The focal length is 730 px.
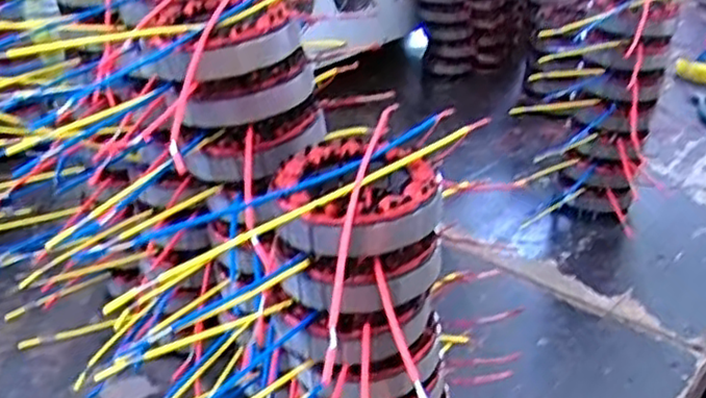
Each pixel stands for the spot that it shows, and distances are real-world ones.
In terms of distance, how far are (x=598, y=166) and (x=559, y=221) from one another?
0.078m

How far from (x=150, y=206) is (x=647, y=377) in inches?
15.86

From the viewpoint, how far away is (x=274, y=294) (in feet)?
1.304

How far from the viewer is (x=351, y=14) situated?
1106 millimetres

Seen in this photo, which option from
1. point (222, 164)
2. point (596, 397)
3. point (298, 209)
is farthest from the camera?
point (596, 397)

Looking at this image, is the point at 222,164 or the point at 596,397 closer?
the point at 222,164

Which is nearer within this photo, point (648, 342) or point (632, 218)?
point (648, 342)

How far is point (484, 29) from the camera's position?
4.056 ft

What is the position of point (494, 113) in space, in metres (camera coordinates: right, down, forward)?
(0.213, -0.129, 1.097)

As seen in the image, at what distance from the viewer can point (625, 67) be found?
722 millimetres

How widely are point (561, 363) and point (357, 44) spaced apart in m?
0.667

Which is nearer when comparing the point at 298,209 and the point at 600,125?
the point at 298,209

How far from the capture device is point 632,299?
660 millimetres

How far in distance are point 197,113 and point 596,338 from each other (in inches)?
15.43

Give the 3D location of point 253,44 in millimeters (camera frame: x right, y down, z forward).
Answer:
(-54, -83, 393)

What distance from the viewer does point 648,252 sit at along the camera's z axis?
0.734m

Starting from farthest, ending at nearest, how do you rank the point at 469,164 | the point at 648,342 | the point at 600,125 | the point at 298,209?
1. the point at 469,164
2. the point at 600,125
3. the point at 648,342
4. the point at 298,209

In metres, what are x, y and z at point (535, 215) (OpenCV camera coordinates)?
(0.199, 0.018, 0.794)

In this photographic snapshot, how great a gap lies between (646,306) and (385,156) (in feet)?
1.227

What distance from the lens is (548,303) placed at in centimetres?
65.9

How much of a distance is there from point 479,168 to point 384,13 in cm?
38.6

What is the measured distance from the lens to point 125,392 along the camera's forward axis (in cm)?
54.5

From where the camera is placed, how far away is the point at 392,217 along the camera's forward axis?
346 mm
